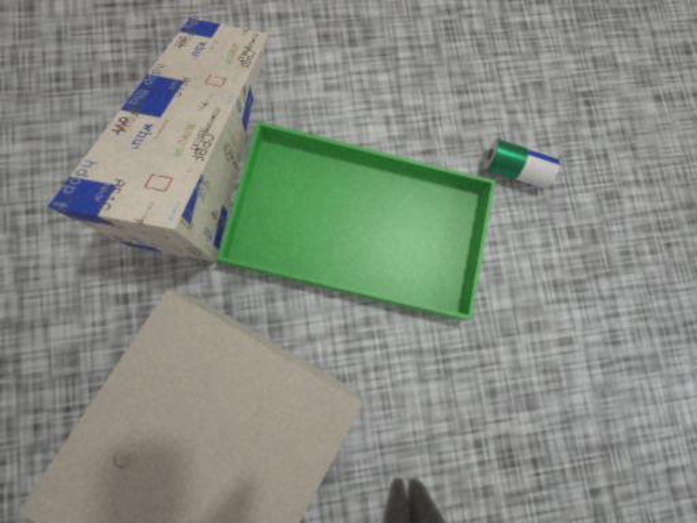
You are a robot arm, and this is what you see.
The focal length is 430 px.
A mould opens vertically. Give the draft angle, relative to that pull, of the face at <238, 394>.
about 90 deg
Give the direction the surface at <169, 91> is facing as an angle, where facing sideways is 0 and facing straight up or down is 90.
about 63 deg
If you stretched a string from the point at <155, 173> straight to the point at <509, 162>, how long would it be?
about 24.9 centimetres
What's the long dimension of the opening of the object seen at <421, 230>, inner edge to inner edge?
about 18.0 centimetres
